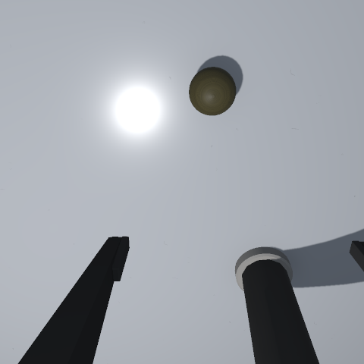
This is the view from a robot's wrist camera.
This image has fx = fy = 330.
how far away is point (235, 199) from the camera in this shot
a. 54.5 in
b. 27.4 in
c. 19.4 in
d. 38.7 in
c
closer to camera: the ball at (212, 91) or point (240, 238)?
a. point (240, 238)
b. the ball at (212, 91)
b
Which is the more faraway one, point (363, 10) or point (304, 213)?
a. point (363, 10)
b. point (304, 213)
b
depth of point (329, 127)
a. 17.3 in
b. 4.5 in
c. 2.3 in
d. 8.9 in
a
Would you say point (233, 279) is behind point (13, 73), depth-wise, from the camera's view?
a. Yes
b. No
a
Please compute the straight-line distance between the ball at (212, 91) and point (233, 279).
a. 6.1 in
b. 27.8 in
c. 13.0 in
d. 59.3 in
c
